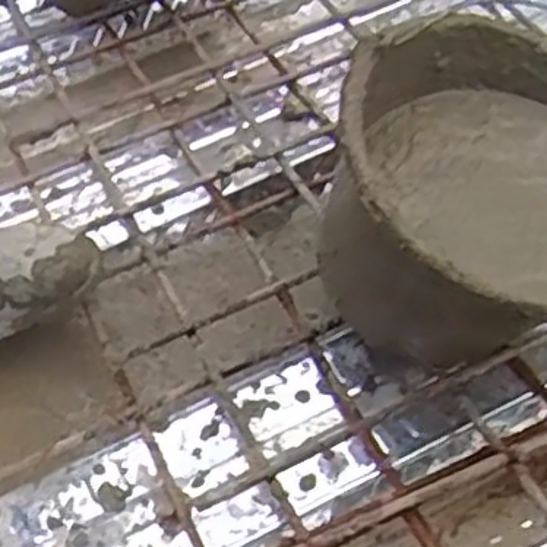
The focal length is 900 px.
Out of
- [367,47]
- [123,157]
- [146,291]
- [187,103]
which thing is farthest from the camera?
[187,103]

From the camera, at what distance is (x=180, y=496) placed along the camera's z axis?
2.194 ft

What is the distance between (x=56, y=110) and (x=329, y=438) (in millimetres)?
479

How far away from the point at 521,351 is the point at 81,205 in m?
0.440

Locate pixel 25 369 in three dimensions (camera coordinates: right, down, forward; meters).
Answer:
(-0.218, 0.085, 0.797)

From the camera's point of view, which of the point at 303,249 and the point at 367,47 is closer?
the point at 367,47

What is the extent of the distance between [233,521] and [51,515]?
0.458 feet

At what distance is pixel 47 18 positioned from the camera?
42.84 inches

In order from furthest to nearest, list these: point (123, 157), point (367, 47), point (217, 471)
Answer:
1. point (123, 157)
2. point (217, 471)
3. point (367, 47)

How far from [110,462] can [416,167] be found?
32.2 cm

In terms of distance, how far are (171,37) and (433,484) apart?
0.665 meters

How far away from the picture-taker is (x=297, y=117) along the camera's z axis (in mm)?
921

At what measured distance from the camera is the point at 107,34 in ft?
3.441

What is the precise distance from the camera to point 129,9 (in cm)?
106.5

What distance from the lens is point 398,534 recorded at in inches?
26.67

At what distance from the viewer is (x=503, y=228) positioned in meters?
0.619

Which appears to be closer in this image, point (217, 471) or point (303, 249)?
point (217, 471)

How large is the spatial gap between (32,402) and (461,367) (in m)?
0.370

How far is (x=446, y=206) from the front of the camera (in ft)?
2.073

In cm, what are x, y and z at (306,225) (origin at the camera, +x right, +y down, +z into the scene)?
(3.2, -4.5, 87.1)

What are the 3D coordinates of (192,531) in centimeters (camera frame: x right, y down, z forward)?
(-5.9, 18.8, 64.7)

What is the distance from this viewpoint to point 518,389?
2.282 ft

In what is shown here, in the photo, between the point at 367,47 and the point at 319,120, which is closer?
the point at 367,47
